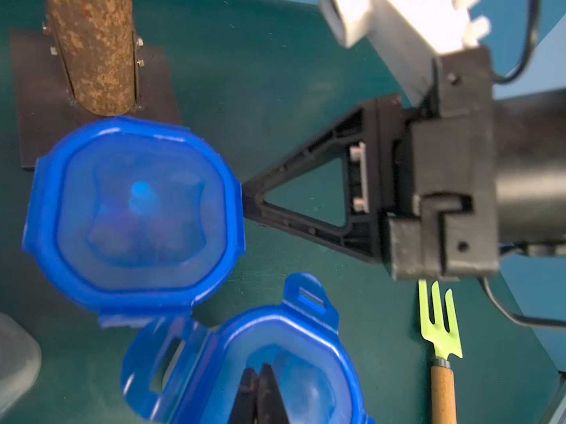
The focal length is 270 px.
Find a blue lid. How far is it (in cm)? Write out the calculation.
Location: (133, 230)
Endpoints: (63, 139), (206, 297)
Size in pixels = √((206 − 63)² + (297 − 139)²) = 213 px
Real size ≈ 8.1 cm
Distance = focal length × real size / size in pixels = 270 × 8.1 / 213 = 10.3 cm
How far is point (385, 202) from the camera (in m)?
0.106
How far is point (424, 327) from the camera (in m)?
0.332
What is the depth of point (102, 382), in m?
0.203
